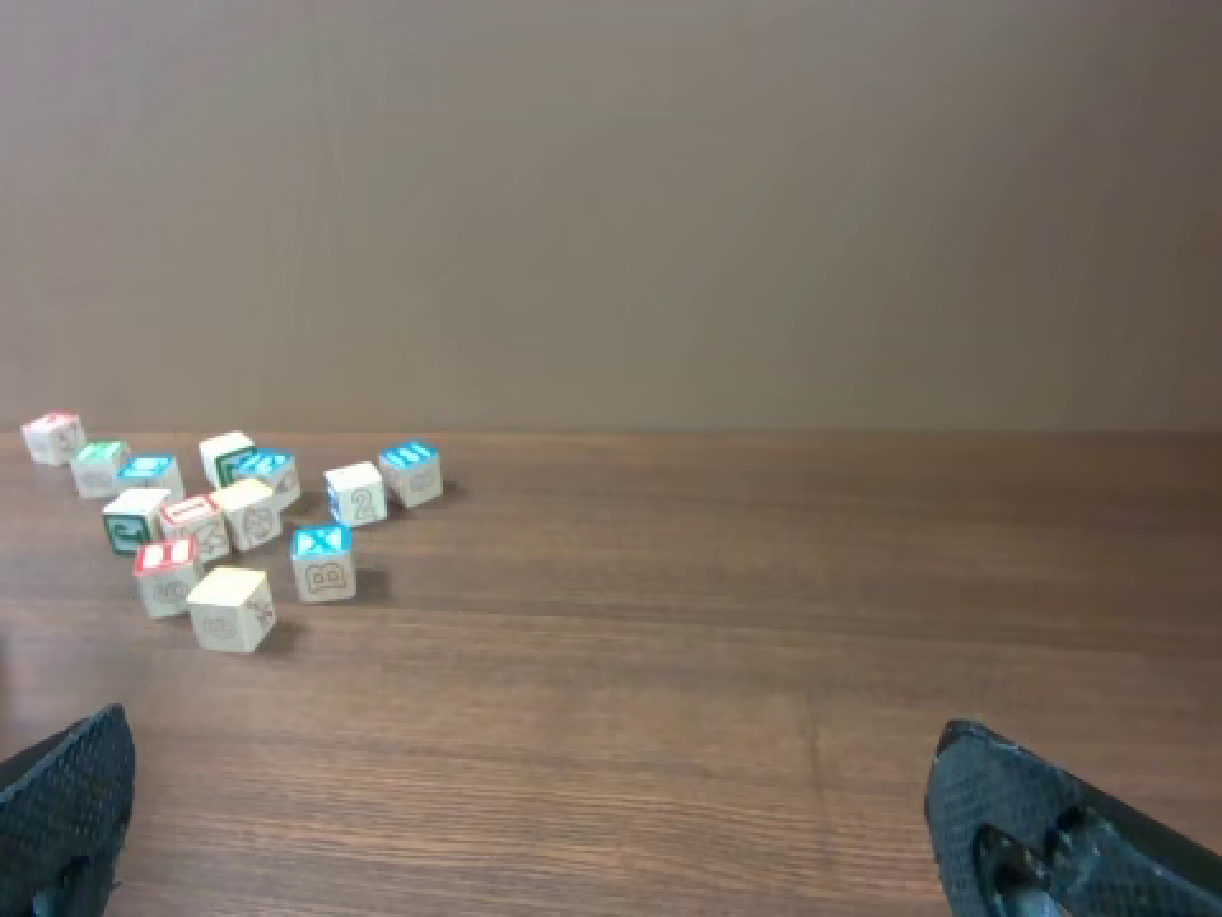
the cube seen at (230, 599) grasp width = 3.8 cm.
